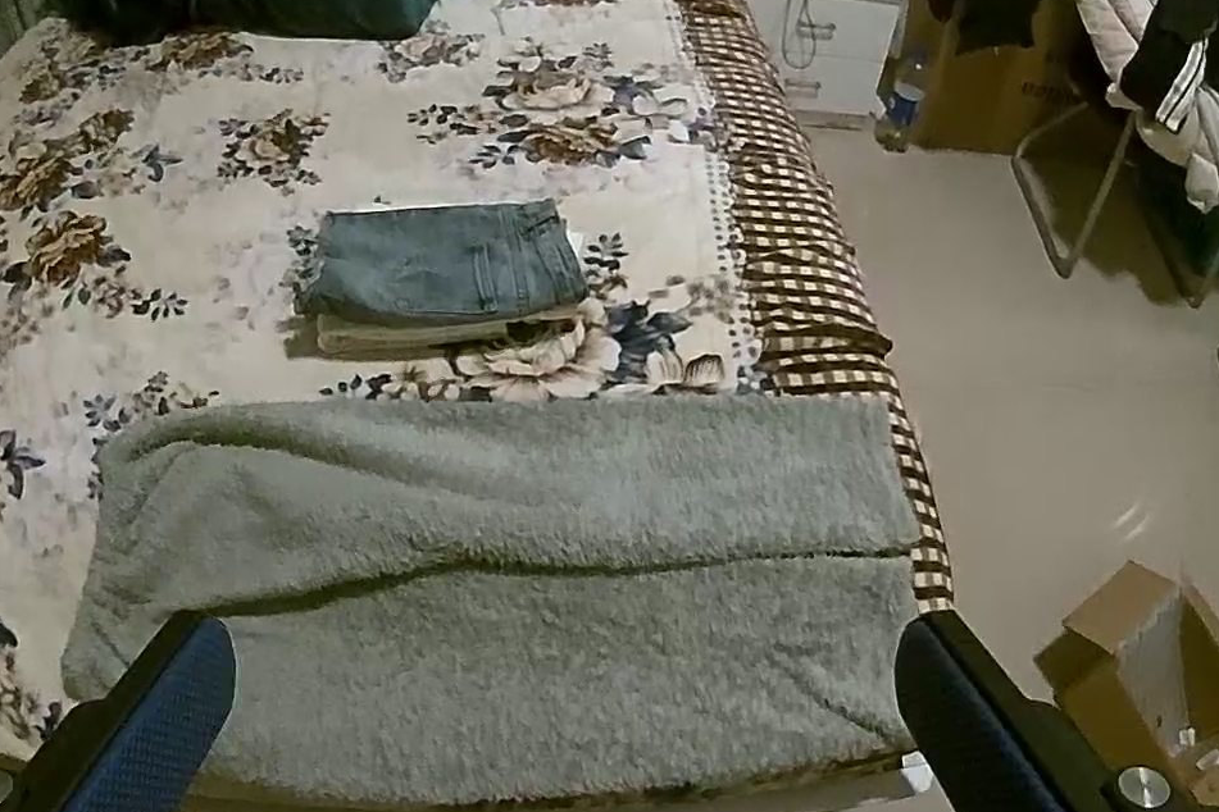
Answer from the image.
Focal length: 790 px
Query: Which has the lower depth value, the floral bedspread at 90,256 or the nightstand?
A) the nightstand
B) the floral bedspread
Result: B
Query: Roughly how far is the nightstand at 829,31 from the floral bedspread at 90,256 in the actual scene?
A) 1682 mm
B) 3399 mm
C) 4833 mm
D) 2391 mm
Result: A
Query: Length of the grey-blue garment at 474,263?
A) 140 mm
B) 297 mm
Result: B
